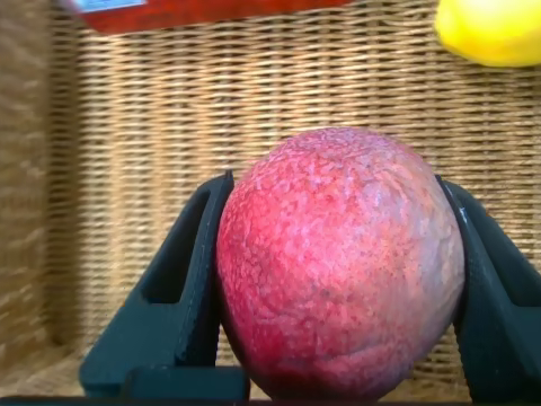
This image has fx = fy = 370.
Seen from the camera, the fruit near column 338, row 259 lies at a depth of 68 mm.
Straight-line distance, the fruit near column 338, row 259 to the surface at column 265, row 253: 15 mm.
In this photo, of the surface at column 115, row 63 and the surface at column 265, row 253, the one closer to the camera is the surface at column 265, row 253.
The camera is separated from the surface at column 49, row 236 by 243 mm.
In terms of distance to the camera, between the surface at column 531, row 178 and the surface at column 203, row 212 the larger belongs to the surface at column 531, row 178.
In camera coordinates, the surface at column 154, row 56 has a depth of 237 mm.
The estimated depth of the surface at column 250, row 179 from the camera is 88 mm.
